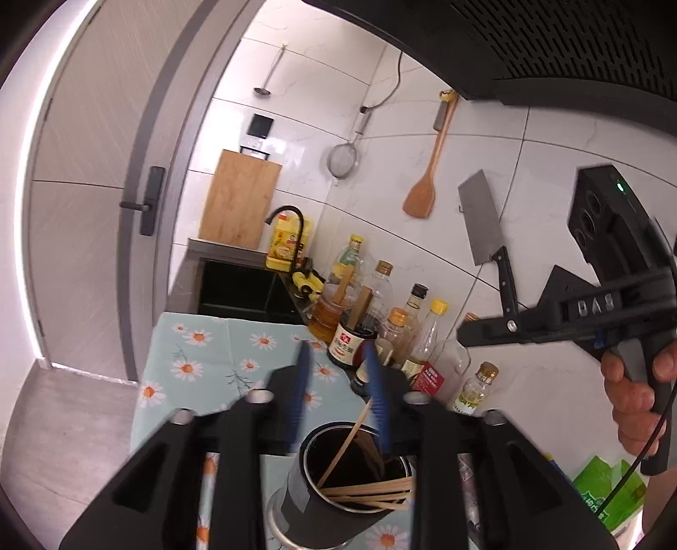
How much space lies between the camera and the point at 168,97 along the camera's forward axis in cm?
64.5

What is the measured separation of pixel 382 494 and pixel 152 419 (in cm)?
33.1

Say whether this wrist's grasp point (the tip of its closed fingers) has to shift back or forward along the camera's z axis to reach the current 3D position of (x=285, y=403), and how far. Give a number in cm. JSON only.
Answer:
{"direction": "back", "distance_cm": 4.7}

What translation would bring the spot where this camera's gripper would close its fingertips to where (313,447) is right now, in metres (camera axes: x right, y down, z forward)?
(-0.024, 0.114, 0.072)

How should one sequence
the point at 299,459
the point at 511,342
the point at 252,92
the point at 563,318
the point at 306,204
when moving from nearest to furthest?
1. the point at 563,318
2. the point at 511,342
3. the point at 299,459
4. the point at 252,92
5. the point at 306,204

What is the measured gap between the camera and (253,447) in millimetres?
59

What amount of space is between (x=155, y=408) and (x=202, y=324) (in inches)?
10.67

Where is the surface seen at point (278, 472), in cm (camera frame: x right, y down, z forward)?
(-8.7, 26.7, 29.1)

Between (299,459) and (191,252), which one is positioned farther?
(191,252)

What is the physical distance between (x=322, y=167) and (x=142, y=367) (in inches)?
53.23

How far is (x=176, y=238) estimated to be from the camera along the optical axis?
2.969ft

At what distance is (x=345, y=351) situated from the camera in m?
0.58

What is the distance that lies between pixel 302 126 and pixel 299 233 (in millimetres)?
448

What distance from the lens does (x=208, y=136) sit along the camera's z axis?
0.78 m

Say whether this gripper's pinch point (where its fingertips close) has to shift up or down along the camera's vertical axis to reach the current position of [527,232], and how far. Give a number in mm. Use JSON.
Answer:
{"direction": "up", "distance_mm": 123}

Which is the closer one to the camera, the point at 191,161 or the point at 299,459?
the point at 299,459

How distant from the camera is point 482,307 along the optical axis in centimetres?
43.1

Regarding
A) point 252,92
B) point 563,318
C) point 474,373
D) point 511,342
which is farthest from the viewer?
point 252,92

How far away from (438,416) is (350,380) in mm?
513

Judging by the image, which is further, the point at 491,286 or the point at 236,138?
the point at 236,138

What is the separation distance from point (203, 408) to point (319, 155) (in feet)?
3.24

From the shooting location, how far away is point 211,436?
0.216 feet

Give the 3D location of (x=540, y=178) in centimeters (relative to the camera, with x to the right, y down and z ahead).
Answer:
(35.6, -18.5, 33.4)

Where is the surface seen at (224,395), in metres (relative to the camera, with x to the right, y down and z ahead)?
(-0.199, 0.193, 0.390)

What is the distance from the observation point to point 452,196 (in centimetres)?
51.8

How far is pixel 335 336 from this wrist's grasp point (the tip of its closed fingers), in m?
0.48

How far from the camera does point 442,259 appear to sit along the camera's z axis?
53.1 cm
